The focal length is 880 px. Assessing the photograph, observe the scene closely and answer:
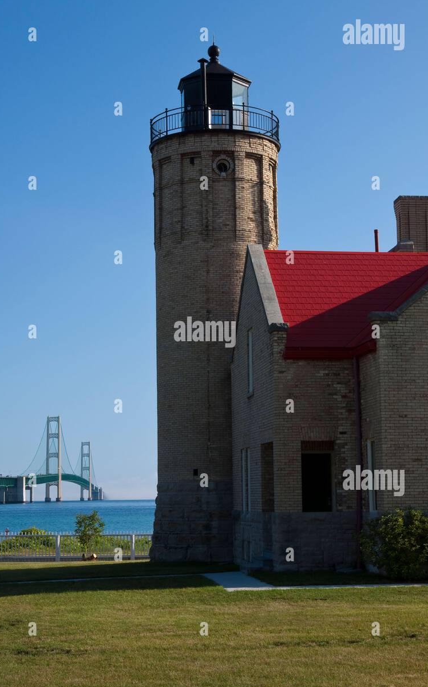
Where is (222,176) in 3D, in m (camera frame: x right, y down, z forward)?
(0.31, -5.87, 31.19)

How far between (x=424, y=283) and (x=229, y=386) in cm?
1006

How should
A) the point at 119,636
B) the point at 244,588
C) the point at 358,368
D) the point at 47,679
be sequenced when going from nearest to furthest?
the point at 47,679, the point at 119,636, the point at 244,588, the point at 358,368

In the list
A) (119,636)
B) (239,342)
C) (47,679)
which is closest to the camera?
(47,679)

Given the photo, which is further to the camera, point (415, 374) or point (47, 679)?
point (415, 374)

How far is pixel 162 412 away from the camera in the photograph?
30790mm

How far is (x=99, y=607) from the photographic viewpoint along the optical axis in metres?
16.1

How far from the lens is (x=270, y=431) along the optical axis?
71.9ft

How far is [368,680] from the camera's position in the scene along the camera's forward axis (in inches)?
383

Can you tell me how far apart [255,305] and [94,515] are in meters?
14.4

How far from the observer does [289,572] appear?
20584mm

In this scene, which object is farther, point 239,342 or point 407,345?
point 239,342

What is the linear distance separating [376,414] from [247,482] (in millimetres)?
7066

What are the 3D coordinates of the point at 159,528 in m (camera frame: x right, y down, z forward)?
(-1.89, 6.40, 30.39)

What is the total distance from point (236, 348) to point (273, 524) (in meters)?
7.54

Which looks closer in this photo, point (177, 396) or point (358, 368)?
point (358, 368)

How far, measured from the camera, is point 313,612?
14.6 metres

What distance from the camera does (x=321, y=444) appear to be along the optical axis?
77.6ft

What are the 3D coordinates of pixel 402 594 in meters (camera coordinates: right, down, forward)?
(3.55, 4.73, 16.55)

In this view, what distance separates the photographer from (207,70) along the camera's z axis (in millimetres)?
32210

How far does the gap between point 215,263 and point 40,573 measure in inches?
471

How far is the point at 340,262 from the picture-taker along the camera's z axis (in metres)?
25.2

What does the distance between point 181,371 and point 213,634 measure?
17789 mm
